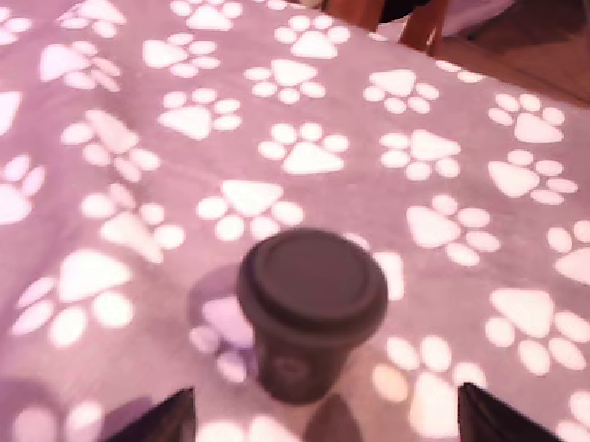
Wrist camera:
camera-to-pixel (252, 54) distance ... 294 millimetres
depth to pixel (106, 309) ... 176 millimetres
measured distance pixel (568, 286) to the upright dark capsule at pixel (312, 312) ... 110 millimetres
the upright dark capsule at pixel (312, 312) observed depth ... 141 millimetres
